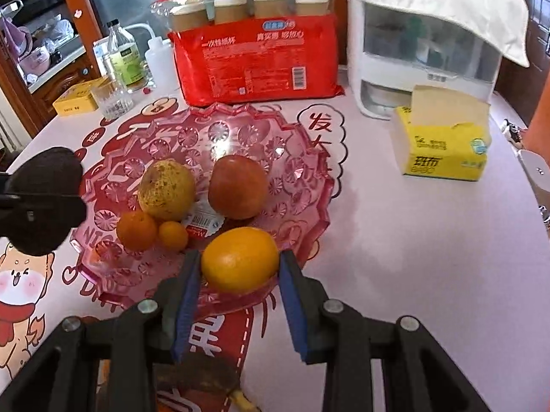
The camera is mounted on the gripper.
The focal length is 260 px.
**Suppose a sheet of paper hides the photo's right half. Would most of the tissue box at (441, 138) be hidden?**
yes

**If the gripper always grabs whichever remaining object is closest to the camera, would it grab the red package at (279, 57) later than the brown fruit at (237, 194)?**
yes

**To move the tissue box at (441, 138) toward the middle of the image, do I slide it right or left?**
left

